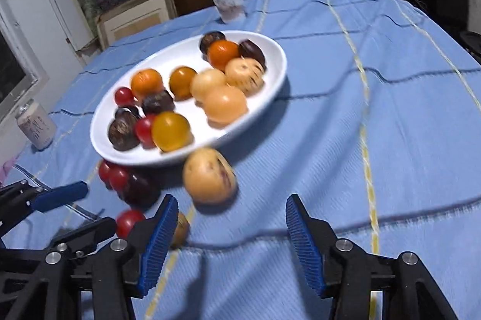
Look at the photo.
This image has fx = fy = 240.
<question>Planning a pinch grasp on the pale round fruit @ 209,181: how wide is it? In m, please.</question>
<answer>0.038 m</answer>
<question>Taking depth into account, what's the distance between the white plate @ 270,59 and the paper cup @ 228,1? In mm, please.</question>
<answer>264 mm</answer>
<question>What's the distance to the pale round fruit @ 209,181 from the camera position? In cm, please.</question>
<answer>16.3 cm</answer>
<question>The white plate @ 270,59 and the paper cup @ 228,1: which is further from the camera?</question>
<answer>The paper cup</answer>
